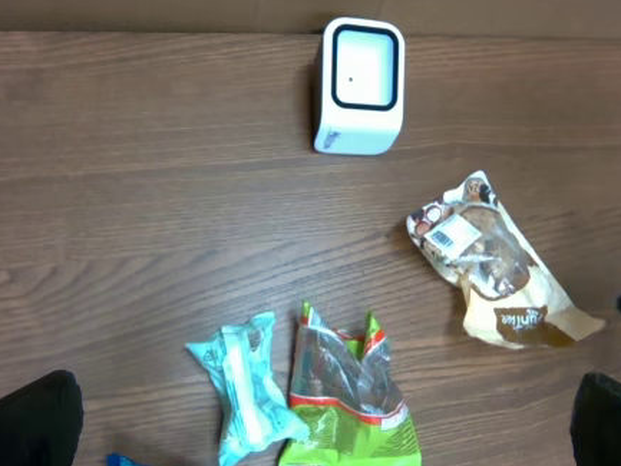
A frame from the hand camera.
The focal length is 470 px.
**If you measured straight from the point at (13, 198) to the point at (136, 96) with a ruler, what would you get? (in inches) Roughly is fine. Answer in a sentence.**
A straight line from the point at (13, 198) to the point at (136, 96) would be 6 inches long.

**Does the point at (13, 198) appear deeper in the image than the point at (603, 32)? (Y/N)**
N

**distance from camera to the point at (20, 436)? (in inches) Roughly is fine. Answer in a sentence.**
The point at (20, 436) is at a depth of 3 inches.

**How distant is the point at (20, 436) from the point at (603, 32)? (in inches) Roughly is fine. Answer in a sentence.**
As the crow flies, the point at (603, 32) to the point at (20, 436) is 33 inches.

